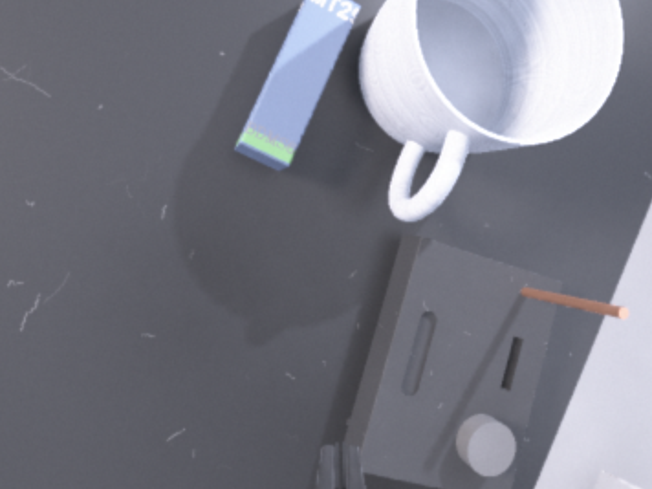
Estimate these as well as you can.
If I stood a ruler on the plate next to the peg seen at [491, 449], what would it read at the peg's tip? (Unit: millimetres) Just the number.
12

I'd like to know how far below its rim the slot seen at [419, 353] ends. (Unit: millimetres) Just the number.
3

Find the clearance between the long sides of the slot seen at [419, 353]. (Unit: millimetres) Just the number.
9

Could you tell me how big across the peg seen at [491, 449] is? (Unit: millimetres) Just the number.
26

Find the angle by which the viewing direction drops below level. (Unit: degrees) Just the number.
76

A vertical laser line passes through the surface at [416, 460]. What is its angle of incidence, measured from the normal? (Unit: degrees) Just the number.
0

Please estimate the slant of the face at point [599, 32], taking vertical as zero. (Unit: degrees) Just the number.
0

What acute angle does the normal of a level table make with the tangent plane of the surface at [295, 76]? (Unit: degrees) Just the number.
90

